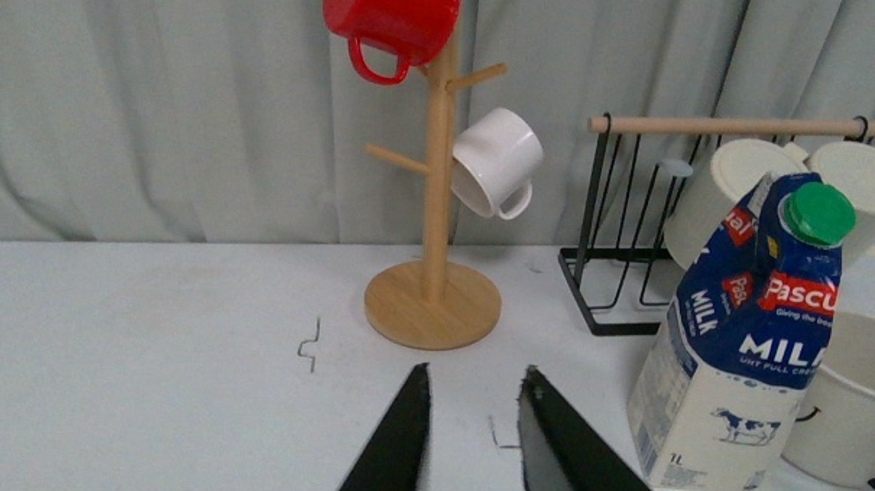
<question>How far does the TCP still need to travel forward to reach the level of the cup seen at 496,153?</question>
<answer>36.0 centimeters</answer>
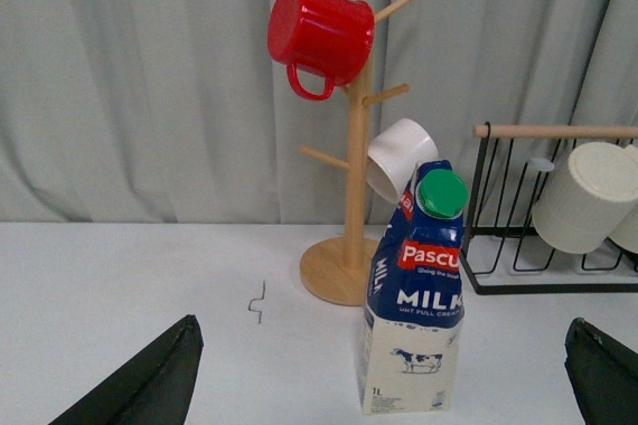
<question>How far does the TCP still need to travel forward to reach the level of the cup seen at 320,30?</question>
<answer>30.7 centimeters</answer>
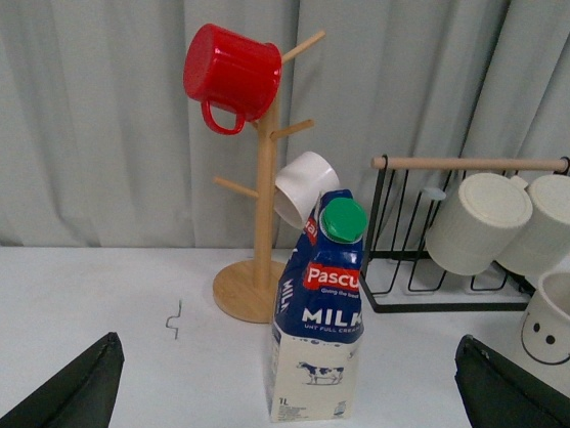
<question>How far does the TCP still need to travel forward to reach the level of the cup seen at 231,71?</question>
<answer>30.6 centimeters</answer>
